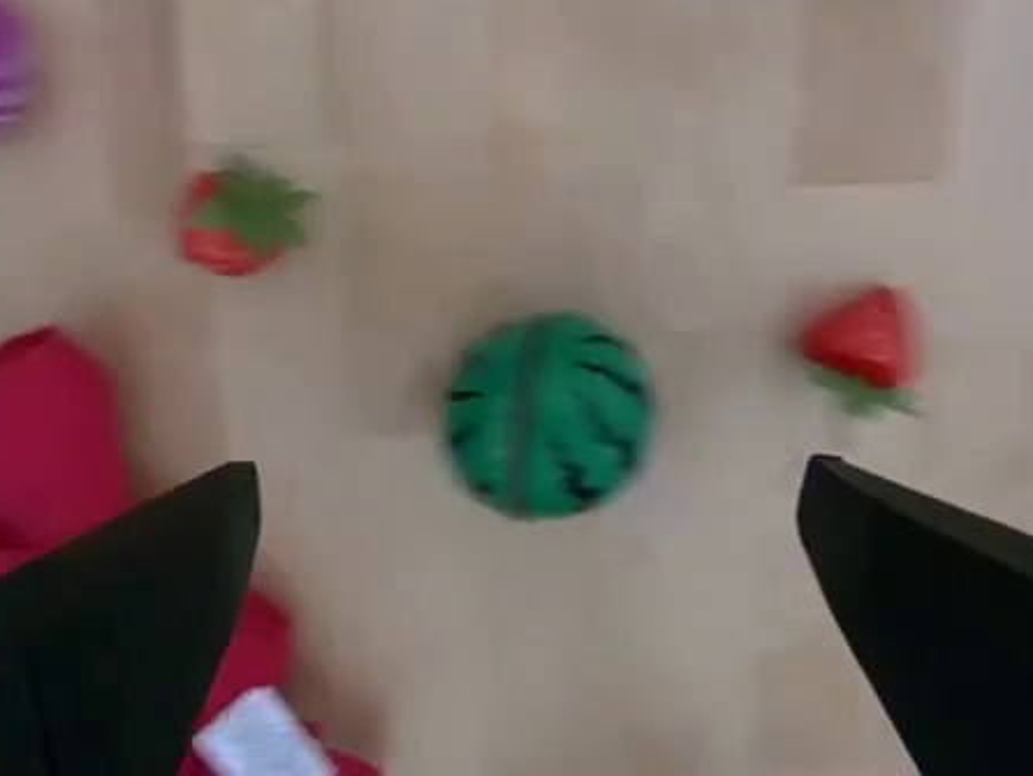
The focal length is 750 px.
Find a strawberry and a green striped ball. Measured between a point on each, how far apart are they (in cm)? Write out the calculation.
Strawberry: pixel (862, 339), depth ≈ 22.2 cm
Green striped ball: pixel (547, 413), depth ≈ 20.1 cm
Difference across the image ≈ 9.9 cm
Depth difference = 22.2 - 20.1 = 2.1 cm
Total distance = √(difference across the image² + depth difference²) = √(9.9² + 2.1²) = 10.1 cm
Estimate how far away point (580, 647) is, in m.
0.277
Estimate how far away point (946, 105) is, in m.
0.225
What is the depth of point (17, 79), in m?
0.219
